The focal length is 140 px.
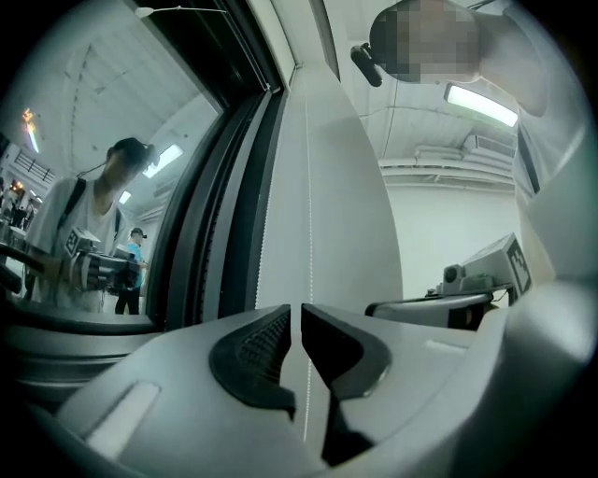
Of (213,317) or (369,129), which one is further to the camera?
(369,129)

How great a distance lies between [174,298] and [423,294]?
2206 millimetres

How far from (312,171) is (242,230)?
178mm

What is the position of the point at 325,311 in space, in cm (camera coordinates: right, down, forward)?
(2.0, 5.1, 8.9)

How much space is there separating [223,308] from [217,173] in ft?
0.758

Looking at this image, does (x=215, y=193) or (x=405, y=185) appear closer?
(x=215, y=193)

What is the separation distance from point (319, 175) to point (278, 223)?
123 mm

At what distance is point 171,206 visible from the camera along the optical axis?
0.244 metres

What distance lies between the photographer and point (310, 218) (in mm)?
237

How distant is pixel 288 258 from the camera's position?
0.229m

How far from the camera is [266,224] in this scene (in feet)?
0.859

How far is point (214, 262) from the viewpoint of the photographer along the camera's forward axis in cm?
18.5

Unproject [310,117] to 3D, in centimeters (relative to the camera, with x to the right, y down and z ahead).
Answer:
(4.2, -35.4, 34.0)

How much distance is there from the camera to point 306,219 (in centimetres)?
24.0

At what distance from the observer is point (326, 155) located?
271 millimetres

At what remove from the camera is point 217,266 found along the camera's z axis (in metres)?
0.188

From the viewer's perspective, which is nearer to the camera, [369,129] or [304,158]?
[304,158]
